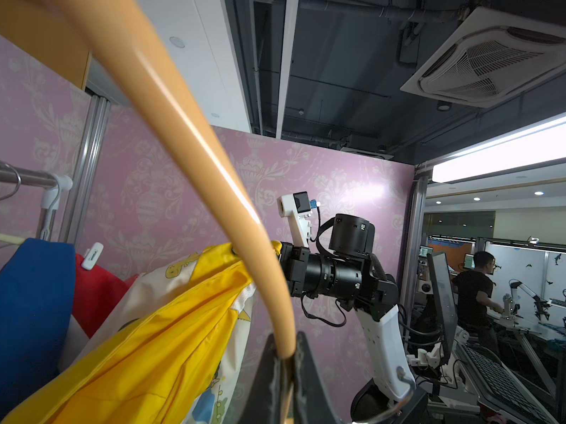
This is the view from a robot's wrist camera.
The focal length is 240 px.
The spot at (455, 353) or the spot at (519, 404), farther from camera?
The spot at (455, 353).

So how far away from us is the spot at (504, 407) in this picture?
52.2 cm.

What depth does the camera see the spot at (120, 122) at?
72.5 cm.

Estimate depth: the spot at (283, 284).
6.7 cm.

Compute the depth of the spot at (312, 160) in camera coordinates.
75.1 cm.

